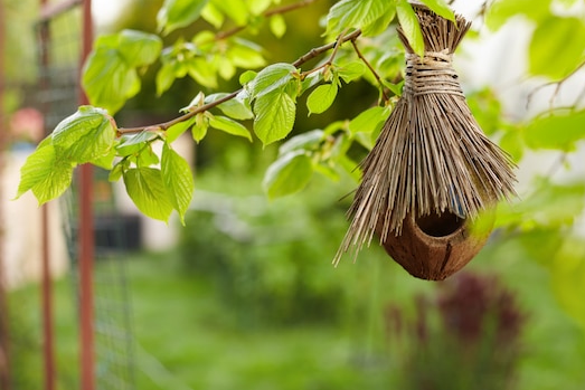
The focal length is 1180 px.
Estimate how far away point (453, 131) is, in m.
1.130
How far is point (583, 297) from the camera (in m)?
0.670
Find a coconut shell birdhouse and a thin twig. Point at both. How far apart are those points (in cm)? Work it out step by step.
Coconut shell birdhouse: at (431, 165), depth ≈ 110.5 cm
Thin twig: at (294, 64), depth ≈ 109.2 cm
Gap in the image plane ≈ 15.9 cm
Depth gap = 110.5 − 109.2 = 1.3 cm
Straight-line distance = √(gap in the image plane² + depth gap²) = √(15.9² + 1.3²) = 16.0 cm
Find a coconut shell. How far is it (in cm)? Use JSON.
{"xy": [437, 244], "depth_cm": 117.8}
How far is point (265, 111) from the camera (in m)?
1.062
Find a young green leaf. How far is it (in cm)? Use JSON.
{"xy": [579, 125], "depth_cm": 68.1}
